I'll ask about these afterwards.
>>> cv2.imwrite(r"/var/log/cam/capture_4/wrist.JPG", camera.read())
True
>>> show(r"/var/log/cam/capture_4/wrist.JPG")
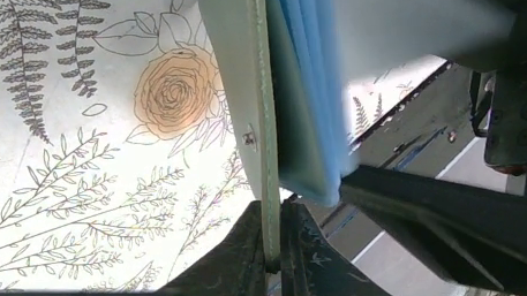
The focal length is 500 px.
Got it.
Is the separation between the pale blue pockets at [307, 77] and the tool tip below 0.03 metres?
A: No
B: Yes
A
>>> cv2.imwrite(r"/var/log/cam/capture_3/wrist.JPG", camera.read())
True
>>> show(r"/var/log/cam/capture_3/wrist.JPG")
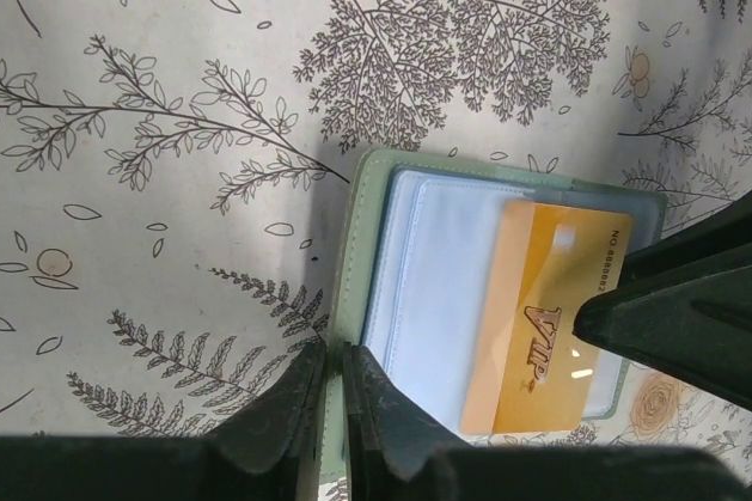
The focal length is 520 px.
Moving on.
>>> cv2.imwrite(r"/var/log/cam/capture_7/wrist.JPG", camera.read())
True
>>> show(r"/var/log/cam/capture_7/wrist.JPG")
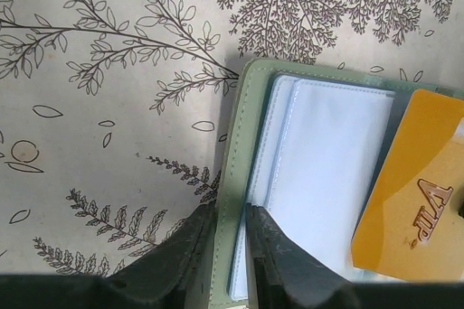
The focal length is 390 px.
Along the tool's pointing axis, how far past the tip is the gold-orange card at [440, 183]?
0.019 metres
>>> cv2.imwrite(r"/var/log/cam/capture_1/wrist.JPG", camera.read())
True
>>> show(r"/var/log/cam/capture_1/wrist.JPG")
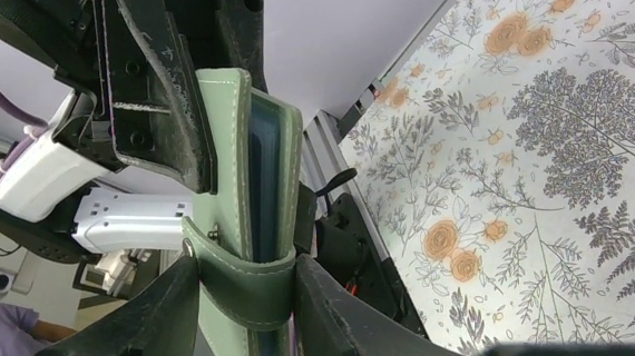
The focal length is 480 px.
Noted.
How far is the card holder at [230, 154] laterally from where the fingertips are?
Left by 0.004 metres
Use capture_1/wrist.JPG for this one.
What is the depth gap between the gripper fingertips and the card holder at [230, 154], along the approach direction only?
0.017 metres
